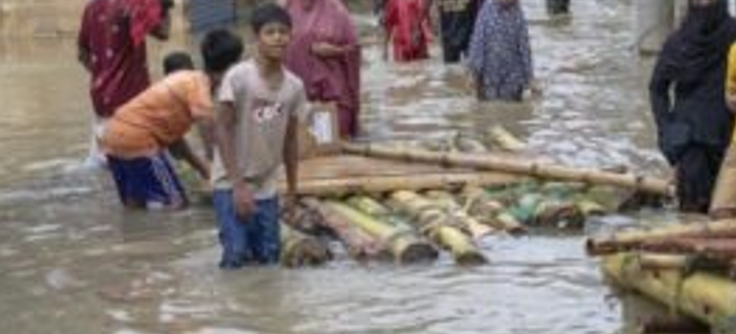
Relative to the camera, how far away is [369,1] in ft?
104

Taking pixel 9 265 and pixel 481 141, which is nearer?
pixel 9 265

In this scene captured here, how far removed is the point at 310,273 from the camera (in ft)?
28.5

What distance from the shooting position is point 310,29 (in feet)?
39.3

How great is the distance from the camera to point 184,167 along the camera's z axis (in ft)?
38.0

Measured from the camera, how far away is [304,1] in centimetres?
1206

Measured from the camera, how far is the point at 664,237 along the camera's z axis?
684cm

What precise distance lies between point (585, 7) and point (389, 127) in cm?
1539

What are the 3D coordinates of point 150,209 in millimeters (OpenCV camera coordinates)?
(-1239, 240, 10604)

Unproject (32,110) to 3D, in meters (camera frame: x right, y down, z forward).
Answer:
(-2.95, -0.50, 16.42)

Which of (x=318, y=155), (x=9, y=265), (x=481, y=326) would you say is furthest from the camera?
(x=318, y=155)

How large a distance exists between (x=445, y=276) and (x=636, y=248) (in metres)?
1.73

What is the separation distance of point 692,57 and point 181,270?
8.71 ft

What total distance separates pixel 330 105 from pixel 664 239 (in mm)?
5183

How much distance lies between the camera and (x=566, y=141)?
13.3 m

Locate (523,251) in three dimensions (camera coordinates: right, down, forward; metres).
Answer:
(0.77, 0.42, 9.10)

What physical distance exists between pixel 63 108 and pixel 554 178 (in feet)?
24.4

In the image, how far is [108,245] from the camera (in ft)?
32.0

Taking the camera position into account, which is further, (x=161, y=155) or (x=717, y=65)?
(x=161, y=155)

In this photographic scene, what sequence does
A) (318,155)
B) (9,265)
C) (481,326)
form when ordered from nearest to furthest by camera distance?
(481,326) → (9,265) → (318,155)

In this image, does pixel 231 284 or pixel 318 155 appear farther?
pixel 318 155

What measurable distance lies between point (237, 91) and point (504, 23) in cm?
711

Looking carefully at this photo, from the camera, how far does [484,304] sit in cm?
797
